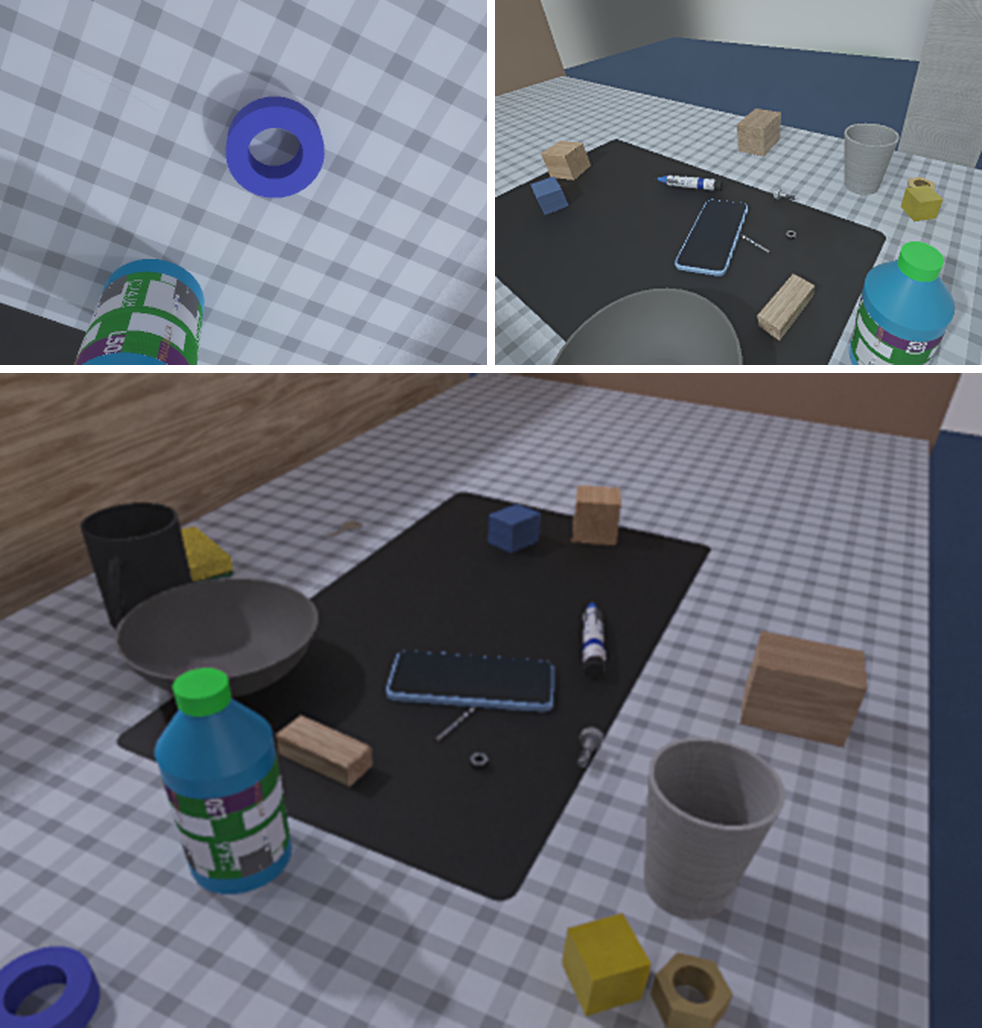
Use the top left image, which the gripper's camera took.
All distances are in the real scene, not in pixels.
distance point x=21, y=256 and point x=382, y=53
approx. 26.3 centimetres
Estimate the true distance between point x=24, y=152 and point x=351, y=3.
approx. 21.0 centimetres
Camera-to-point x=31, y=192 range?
approx. 36.6 centimetres
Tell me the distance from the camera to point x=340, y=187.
approx. 36.1 centimetres
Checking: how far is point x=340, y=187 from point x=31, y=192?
approx. 19.2 centimetres
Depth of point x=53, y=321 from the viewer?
approx. 40.9 centimetres
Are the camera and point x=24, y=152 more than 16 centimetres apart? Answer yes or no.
yes
